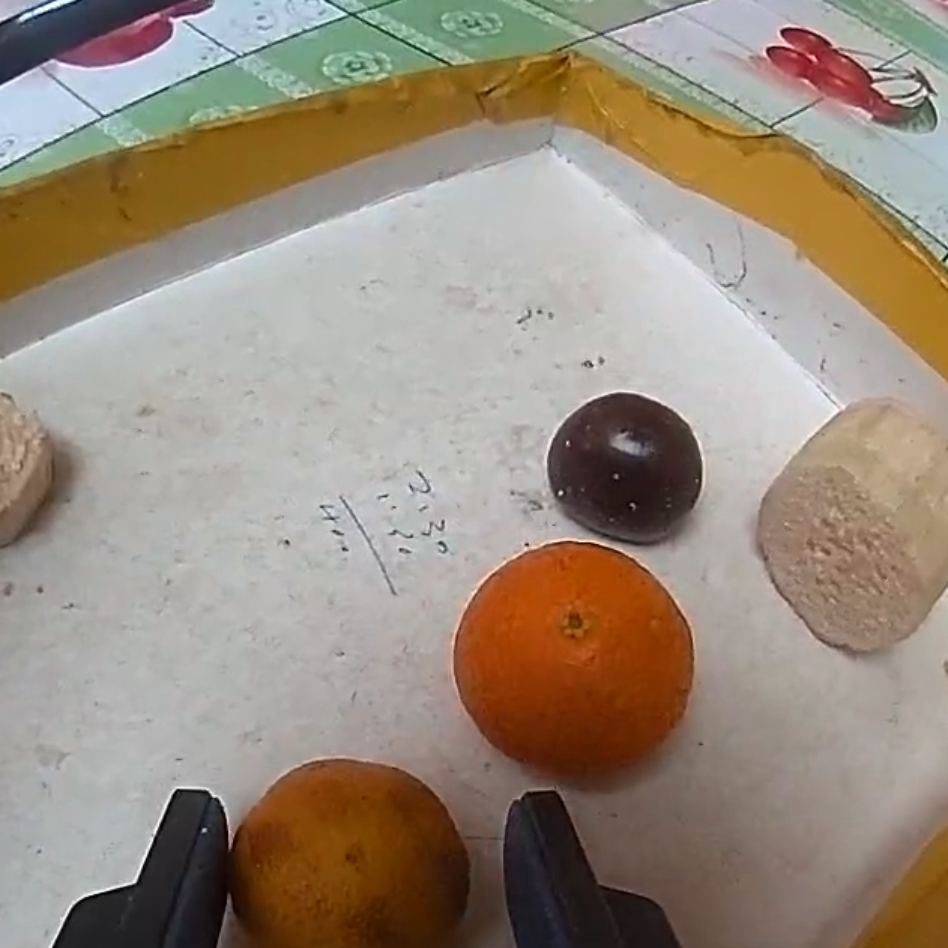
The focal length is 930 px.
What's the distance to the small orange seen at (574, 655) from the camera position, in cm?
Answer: Looks like 12.2 cm.
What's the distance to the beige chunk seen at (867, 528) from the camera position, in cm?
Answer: Looks like 13.6 cm.
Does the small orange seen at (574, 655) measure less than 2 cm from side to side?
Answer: nope
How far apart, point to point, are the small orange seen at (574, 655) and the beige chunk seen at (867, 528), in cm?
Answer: Roughly 5.9 cm.
